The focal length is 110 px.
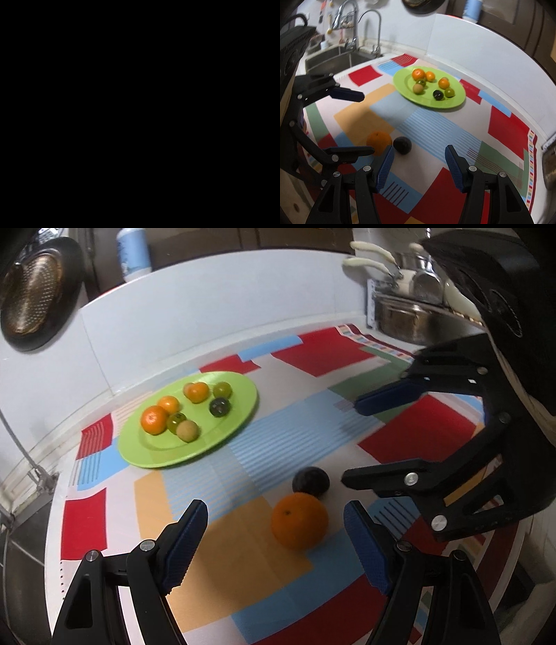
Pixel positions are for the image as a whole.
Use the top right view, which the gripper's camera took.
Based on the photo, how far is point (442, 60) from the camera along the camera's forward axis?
0.412 meters

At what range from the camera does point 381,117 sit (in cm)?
21.9

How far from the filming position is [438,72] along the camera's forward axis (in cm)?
37.9

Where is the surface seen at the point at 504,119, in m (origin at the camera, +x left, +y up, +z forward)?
(-0.304, -0.021, 0.296)

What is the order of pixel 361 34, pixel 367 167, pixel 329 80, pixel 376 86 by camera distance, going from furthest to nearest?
pixel 361 34 > pixel 376 86 > pixel 329 80 > pixel 367 167

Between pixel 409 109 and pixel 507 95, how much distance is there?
14.45 inches

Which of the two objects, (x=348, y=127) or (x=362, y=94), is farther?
(x=348, y=127)

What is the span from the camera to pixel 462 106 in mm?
294

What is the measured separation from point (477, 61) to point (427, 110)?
27.6cm

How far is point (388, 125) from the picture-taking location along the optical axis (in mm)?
209

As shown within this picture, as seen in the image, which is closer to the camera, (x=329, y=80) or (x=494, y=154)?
(x=329, y=80)

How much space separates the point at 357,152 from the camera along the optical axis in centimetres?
9.5

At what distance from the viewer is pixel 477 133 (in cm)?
23.4

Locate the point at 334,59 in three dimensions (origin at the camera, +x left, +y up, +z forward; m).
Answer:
(0.533, 0.347, 0.500)

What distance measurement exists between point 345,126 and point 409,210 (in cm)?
19.1

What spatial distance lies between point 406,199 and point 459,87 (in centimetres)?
32.9

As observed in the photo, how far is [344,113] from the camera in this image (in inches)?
8.11
